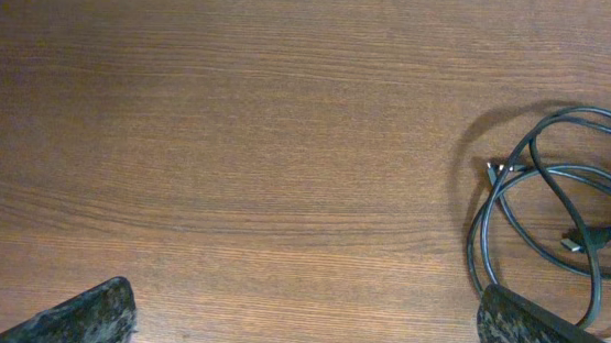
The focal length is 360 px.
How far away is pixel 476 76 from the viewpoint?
366 mm

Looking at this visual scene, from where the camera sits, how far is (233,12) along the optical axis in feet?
1.31

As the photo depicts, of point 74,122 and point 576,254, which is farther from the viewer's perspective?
point 74,122

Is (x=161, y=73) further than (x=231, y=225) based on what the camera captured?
Yes

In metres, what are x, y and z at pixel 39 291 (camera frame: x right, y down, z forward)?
(-0.261, 0.118, 0.352)

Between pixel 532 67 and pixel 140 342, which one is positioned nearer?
pixel 140 342

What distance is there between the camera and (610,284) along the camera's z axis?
0.32 metres

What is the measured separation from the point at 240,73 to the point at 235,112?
4.5 cm

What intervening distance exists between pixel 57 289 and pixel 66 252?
36 mm

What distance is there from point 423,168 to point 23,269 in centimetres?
40.9

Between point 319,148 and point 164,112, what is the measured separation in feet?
0.55

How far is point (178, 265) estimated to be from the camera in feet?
1.14

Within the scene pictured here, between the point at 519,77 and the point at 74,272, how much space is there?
490 millimetres

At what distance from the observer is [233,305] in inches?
13.29

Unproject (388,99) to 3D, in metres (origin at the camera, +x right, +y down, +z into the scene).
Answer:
(0.085, -0.074, 0.367)

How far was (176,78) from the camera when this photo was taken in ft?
1.27

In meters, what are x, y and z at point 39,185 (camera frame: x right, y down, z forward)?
(-0.276, 0.014, 0.373)

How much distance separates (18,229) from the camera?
36.5 centimetres

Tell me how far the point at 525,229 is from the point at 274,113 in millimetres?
270

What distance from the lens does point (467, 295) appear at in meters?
0.33

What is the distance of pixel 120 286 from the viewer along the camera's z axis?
0.09m
